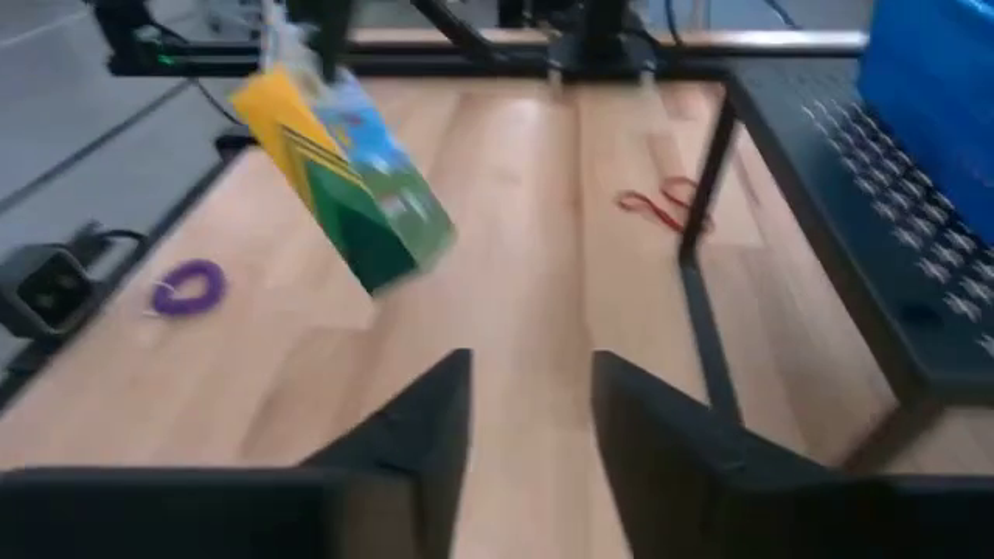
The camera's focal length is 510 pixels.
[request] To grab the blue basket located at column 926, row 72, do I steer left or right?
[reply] right
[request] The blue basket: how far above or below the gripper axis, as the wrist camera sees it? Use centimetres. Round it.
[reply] up by 6
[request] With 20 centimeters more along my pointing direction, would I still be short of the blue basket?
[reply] No.
